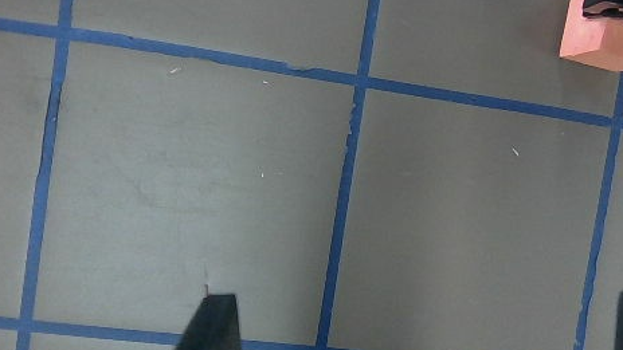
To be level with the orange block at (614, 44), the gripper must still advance 14 inches.
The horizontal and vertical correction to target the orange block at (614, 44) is 7 inches to the right and 2 inches up.
